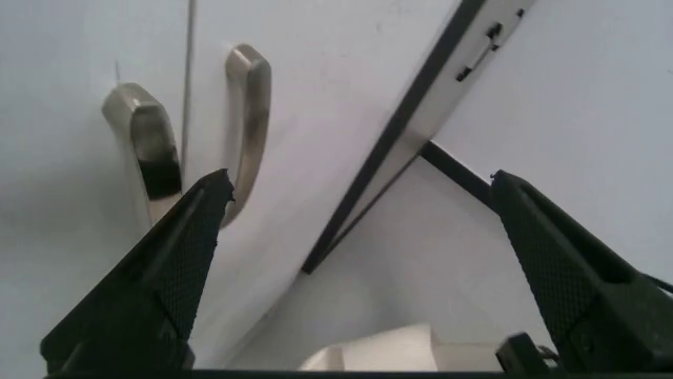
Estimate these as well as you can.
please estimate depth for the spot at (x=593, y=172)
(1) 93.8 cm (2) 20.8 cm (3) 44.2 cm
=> 1
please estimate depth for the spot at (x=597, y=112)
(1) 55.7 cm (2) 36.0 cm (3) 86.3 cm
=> 3
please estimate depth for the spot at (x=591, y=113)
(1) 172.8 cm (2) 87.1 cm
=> 2
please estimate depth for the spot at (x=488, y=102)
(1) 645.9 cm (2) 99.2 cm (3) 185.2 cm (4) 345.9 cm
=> 2
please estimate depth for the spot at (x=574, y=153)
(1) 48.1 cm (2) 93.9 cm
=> 2
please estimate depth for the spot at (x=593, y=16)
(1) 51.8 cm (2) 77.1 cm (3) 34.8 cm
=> 2
